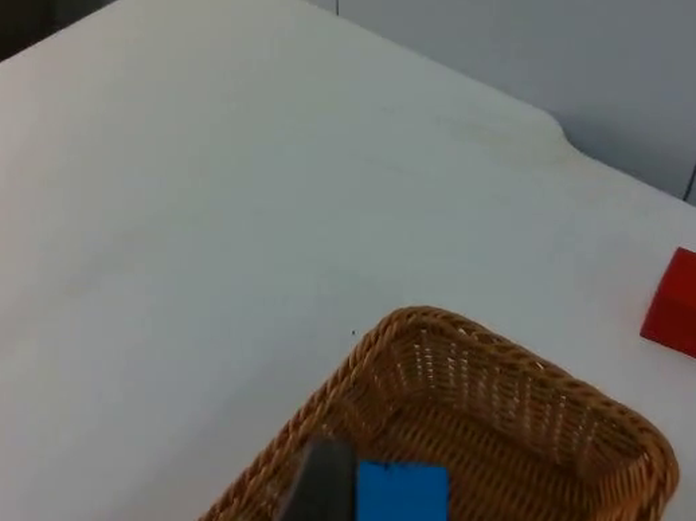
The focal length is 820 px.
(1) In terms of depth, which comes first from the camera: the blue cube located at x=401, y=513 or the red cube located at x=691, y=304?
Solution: the blue cube
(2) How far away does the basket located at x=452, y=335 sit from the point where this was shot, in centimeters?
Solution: approximately 52.1 centimeters
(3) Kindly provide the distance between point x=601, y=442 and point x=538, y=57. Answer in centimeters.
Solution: approximately 38.6 centimeters
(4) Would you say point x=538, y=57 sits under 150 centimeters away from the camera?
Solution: yes
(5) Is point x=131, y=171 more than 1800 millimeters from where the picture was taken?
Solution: no
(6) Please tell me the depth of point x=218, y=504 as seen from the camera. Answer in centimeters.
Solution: approximately 44.8 centimeters
